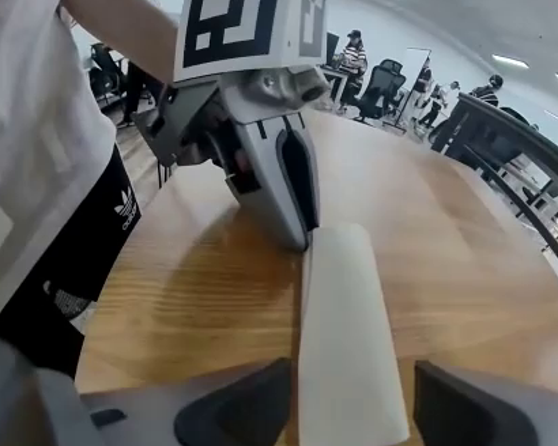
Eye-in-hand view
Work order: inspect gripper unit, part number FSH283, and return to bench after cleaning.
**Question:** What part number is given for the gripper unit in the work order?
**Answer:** The part number given is FSH283.

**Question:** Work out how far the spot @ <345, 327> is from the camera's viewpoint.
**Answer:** Approximately 11.9 centimetres.

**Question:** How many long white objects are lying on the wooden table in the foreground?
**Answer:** Just one

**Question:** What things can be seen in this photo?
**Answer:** There is a wooden table, a long white object, a gripper with a black-and-white marker on it, a person in a light top and black Adidas bottoms, and office chairs and people in the background.

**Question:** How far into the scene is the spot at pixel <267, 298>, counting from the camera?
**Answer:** Estimated at 14.8 centimetres.

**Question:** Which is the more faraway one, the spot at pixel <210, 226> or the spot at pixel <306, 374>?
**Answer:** The spot at pixel <210, 226>, it's more distant.

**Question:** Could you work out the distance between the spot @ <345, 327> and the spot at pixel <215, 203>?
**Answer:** My estimate is 17.3 centimetres.

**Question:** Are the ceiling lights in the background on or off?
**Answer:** They are on

